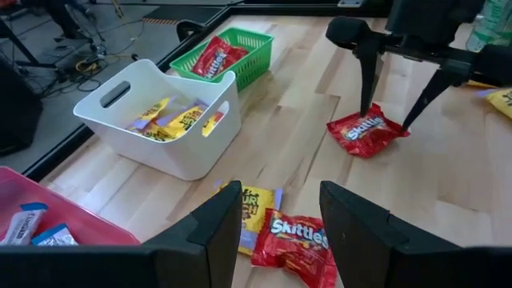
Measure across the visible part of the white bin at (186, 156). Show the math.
True size ≈ 22.0 cm
Edges: (75, 106), (239, 130)
Apparent size = √((239 - 75)² + (130 - 106)²) = 166 px
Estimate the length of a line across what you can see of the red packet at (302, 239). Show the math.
True size ≈ 5.5 cm
Edges: (293, 271), (309, 217)
Apparent size = √((309 - 293)² + (271 - 217)²) = 56 px
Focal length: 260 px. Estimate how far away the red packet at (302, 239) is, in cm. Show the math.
Depth = focal length · true size / apparent size = 260 · 5.5 / 56 = 25.5 cm
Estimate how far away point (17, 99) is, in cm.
206.6
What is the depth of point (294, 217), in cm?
26.1
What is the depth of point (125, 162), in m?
0.375
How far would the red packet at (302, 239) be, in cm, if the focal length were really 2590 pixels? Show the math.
Depth = focal length · true size / apparent size = 2590 · 5.5 / 56 = 254.4 cm
